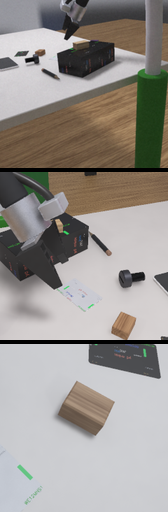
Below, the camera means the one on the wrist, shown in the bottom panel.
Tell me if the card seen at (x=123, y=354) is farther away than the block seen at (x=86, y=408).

Yes

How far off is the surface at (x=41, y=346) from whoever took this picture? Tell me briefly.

About 10.2 inches.

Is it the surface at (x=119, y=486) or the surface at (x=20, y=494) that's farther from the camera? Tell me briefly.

The surface at (x=119, y=486), by depth.

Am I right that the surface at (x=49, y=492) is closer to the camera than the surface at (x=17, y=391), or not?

Yes

